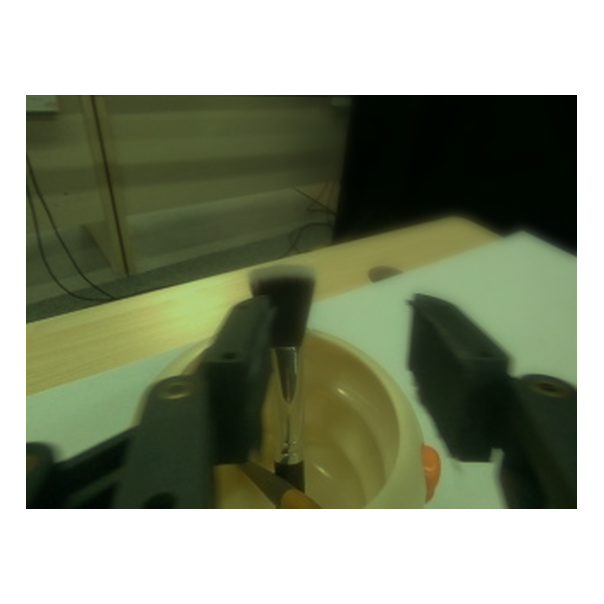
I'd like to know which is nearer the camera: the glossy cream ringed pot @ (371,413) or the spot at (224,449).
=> The spot at (224,449)
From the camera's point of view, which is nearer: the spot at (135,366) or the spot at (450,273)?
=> The spot at (135,366)
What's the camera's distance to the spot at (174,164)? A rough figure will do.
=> 1.32 metres
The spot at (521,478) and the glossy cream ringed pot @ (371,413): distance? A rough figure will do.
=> 0.09 metres
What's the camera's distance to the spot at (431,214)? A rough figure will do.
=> 1.34 metres
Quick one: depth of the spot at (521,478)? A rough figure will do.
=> 0.06 metres
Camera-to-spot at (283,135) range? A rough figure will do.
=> 1.54 metres
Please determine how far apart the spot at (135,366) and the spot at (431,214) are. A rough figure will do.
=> 1.28 metres
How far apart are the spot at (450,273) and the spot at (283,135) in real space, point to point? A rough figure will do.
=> 1.33 metres
